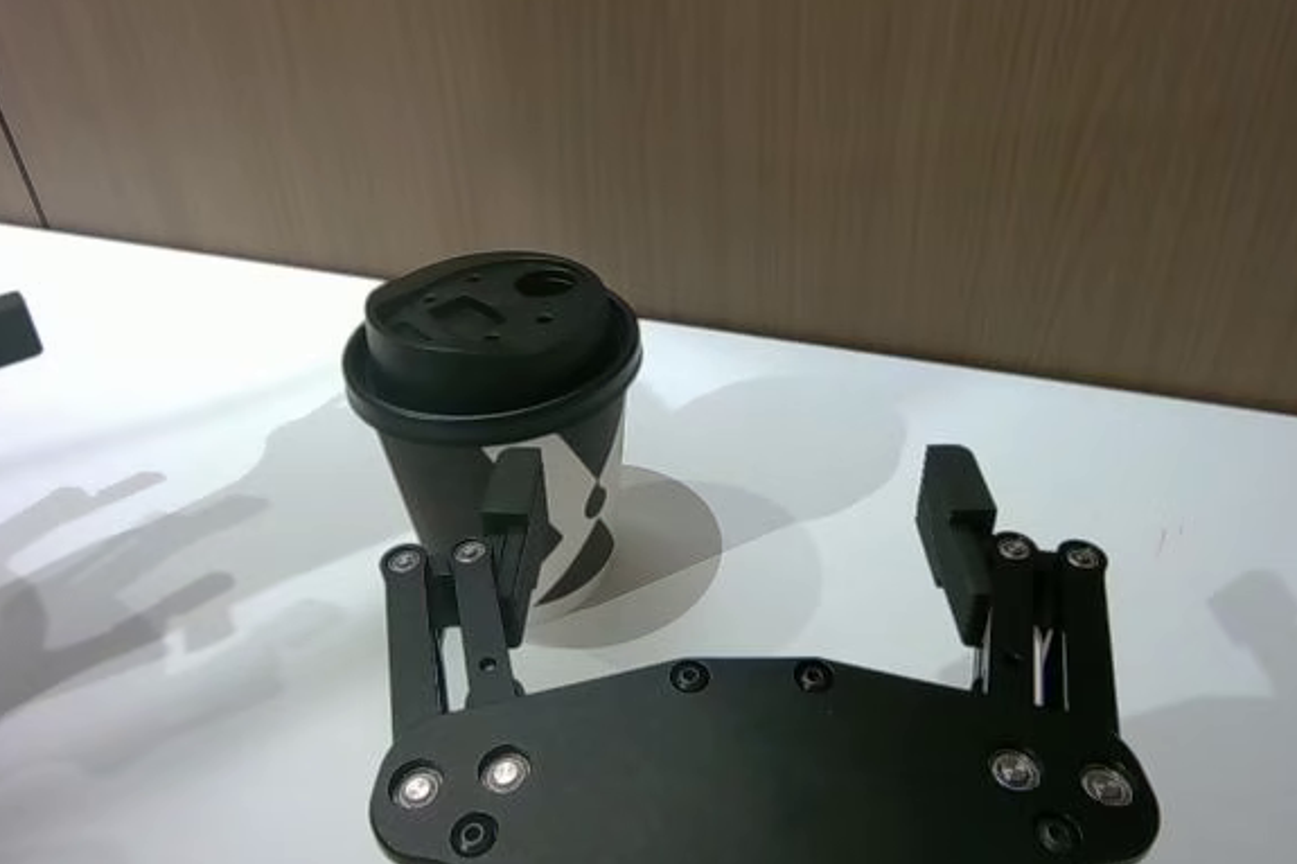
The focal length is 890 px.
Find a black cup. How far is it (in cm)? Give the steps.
Pixel: (488, 353)
Opposite edges: (352, 407), (618, 446)
Apparent size = sqrt((618 - 352)^2 + (446 - 407)^2) = 269 px
Real size ≈ 7.9 cm
Distance = focal length * real size / apparent size = 890 * 7.9 / 269 = 26.1 cm
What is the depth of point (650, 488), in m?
0.363
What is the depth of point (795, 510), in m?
0.350
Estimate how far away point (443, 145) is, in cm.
46.0
